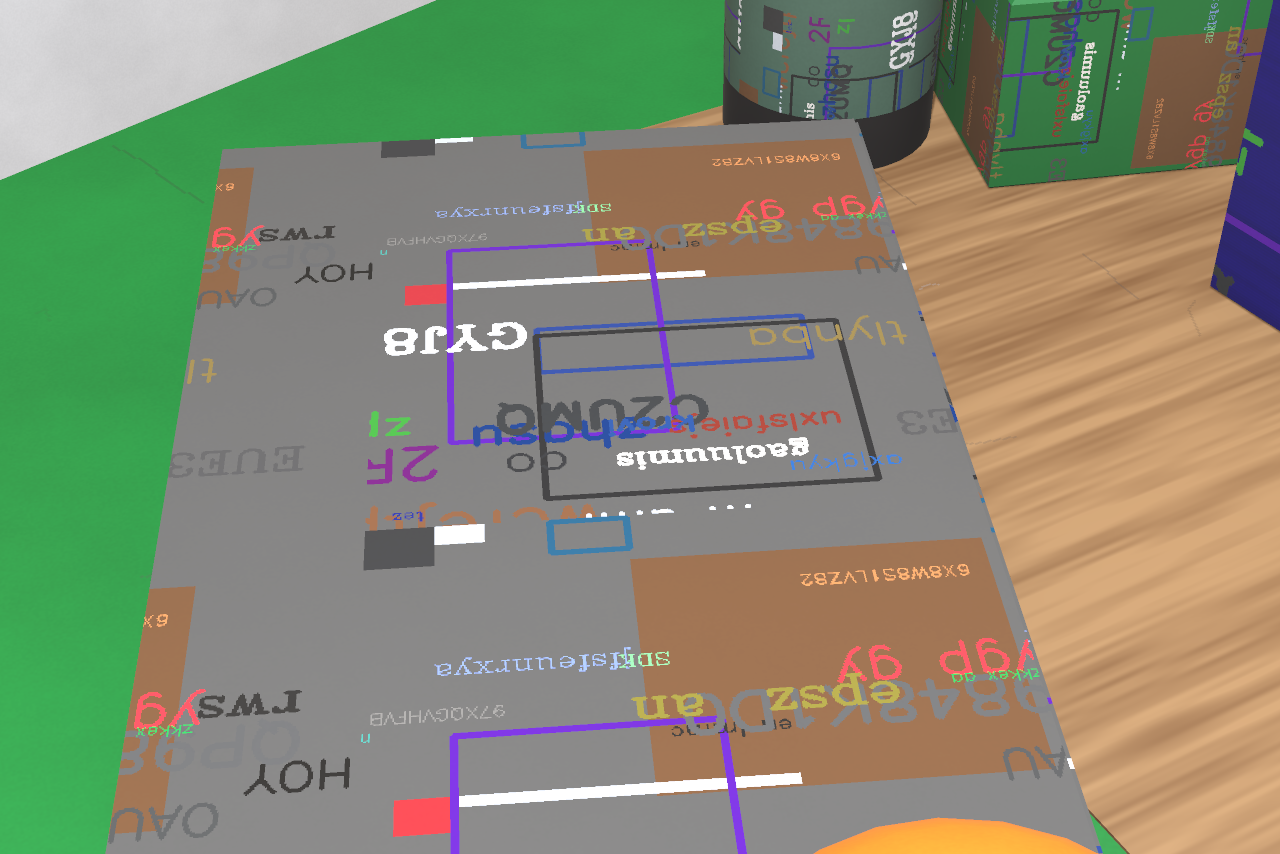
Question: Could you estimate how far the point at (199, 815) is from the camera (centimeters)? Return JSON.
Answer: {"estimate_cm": 28.7}

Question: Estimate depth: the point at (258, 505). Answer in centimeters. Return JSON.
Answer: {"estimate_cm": 34.1}

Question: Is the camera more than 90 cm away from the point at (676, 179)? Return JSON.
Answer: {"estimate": false}

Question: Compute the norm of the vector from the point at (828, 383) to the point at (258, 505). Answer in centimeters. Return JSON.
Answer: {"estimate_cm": 11.0}

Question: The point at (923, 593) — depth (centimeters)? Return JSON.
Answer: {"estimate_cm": 32.3}

